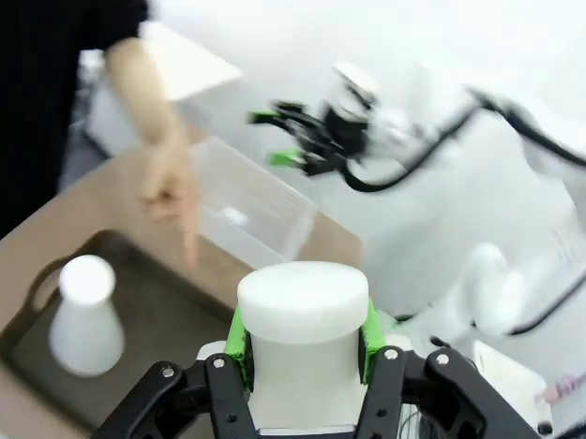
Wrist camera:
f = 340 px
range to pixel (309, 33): 1297 mm
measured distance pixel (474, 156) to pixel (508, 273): 909 mm
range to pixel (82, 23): 380 mm
